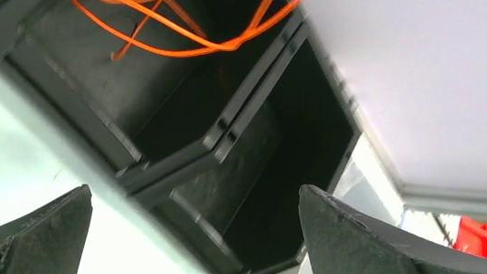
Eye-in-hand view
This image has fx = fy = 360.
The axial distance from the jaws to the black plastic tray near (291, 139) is 6.0 inches.
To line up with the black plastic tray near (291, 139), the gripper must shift right.
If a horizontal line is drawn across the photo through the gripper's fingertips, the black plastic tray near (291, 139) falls above it.
